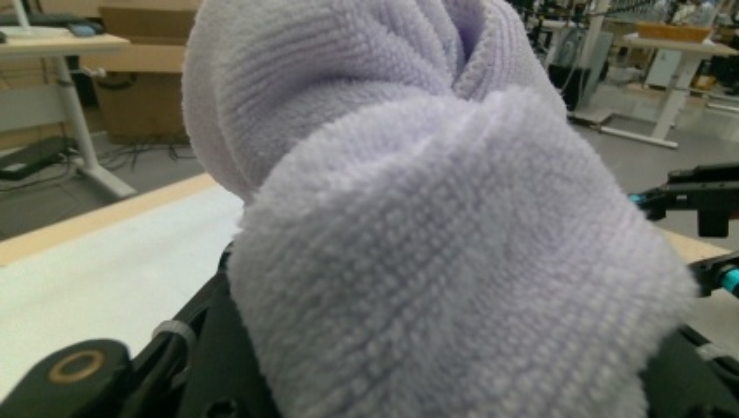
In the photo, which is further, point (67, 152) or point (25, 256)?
point (67, 152)

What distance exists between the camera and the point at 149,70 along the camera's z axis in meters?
1.840

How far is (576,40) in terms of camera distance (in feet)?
10.119

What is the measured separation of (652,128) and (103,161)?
3.741 meters

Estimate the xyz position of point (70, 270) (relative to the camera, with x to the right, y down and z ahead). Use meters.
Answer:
(-0.233, 0.048, 0.293)

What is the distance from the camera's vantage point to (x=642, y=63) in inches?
153.63

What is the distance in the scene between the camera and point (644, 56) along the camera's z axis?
387.6 cm

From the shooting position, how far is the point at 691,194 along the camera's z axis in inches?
11.37

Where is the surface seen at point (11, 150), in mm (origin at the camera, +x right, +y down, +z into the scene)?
(-1774, -289, 1860)

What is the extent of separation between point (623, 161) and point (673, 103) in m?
0.748

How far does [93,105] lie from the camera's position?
201.5 centimetres

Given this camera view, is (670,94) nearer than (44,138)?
No

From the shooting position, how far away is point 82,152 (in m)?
1.626

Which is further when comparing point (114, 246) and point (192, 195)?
point (192, 195)

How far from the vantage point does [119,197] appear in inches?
59.59

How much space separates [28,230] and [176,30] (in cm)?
120.7

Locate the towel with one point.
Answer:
[419,216]

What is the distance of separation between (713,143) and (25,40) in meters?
4.025
